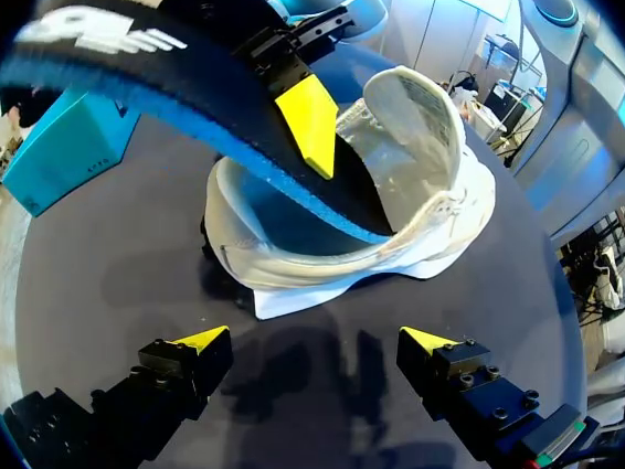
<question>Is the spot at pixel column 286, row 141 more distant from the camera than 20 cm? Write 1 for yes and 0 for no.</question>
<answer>0</answer>
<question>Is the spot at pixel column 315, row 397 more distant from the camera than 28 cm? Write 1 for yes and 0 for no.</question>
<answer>0</answer>
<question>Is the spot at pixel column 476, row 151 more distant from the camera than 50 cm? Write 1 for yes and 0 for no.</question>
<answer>0</answer>
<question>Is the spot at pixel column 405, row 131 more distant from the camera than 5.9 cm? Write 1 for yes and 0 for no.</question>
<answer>1</answer>
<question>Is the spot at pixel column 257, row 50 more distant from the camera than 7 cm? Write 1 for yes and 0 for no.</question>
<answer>1</answer>
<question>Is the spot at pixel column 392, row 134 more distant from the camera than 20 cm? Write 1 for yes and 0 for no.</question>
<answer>0</answer>
